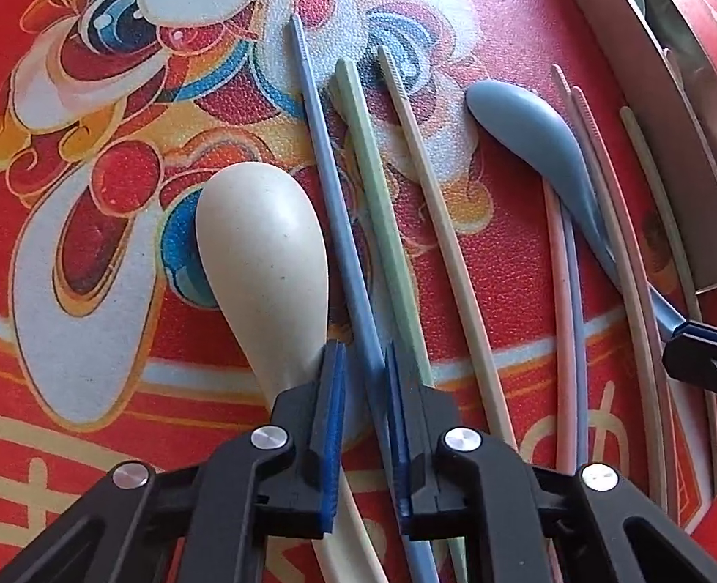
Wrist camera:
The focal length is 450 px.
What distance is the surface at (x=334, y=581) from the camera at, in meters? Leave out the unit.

0.112

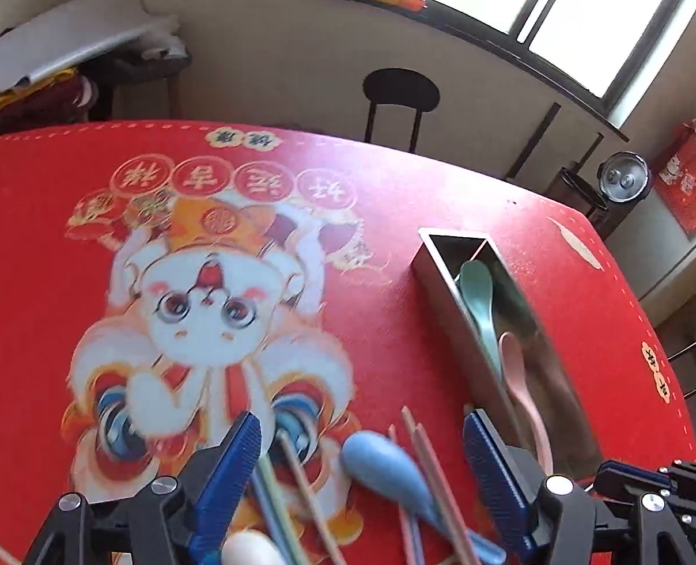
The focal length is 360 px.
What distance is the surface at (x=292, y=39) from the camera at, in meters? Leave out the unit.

0.922

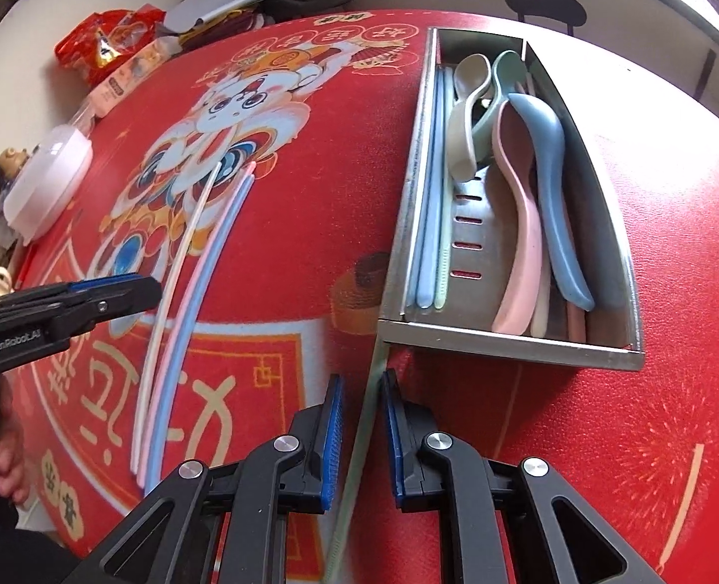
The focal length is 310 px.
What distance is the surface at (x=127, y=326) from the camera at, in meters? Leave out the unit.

0.172

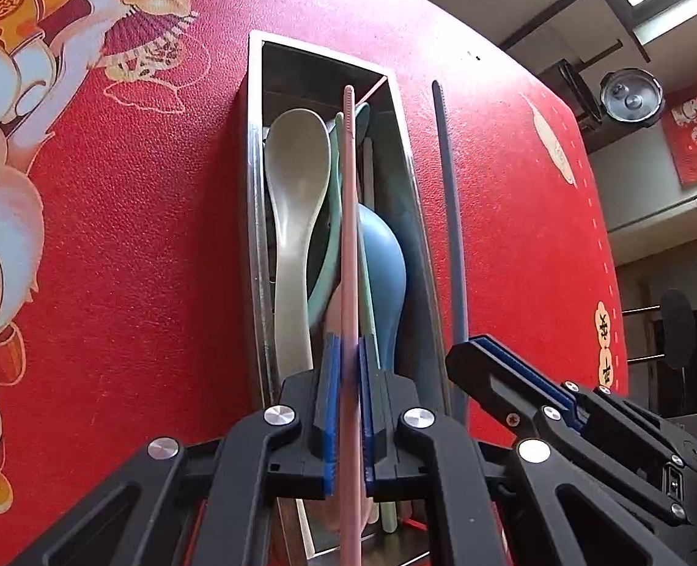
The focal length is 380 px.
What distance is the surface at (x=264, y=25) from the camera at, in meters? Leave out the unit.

0.220

